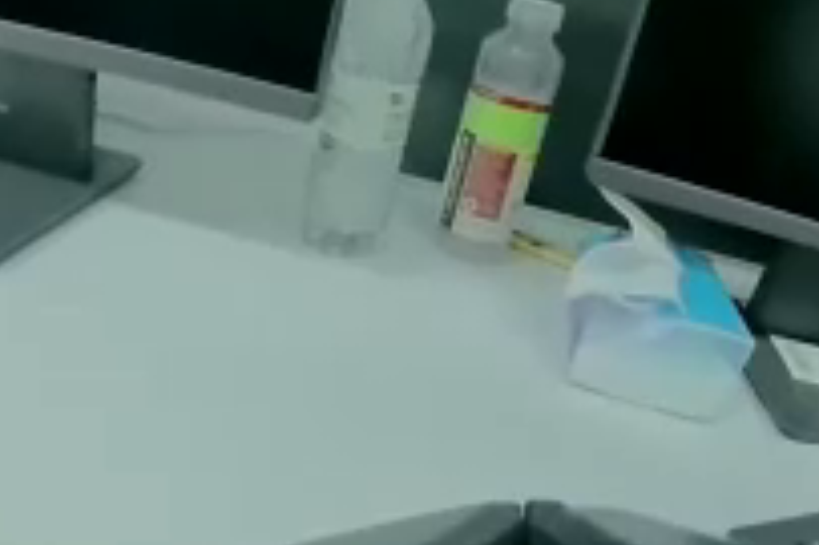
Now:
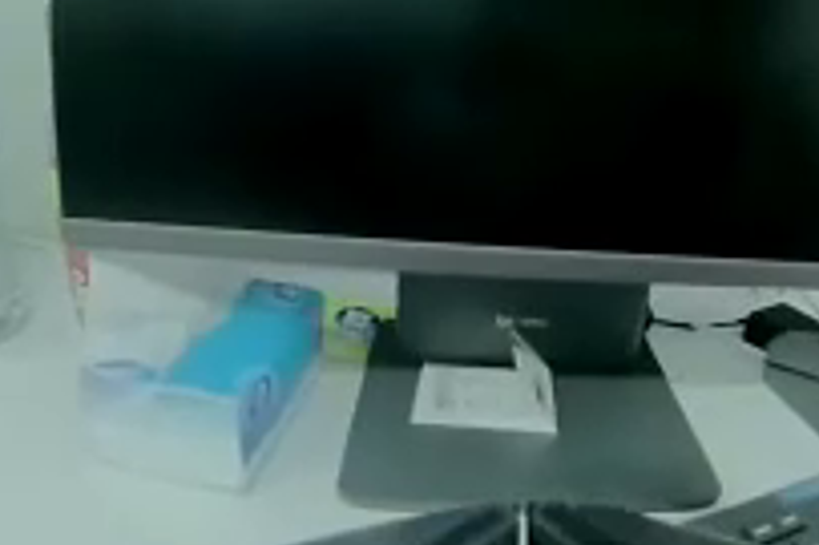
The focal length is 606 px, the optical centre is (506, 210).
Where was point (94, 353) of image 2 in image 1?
[609, 285]
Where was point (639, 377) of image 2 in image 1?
out of view
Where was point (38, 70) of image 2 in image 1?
out of view
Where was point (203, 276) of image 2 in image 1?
[656, 230]
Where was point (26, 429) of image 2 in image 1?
[472, 350]
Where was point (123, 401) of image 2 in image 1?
[634, 333]
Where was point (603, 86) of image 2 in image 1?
out of view
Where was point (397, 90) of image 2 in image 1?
out of view
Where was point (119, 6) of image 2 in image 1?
out of view
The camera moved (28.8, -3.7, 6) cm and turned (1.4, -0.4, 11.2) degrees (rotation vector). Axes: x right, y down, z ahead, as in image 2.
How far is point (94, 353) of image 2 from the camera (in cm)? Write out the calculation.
In image 1: (609, 285)
Lens distortion: too large to triangulate
Depth by eye ~ 28.5 cm
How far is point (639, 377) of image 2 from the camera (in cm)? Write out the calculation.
In image 1: out of view, so can't triangulate
Depth by eye ~ 41.6 cm
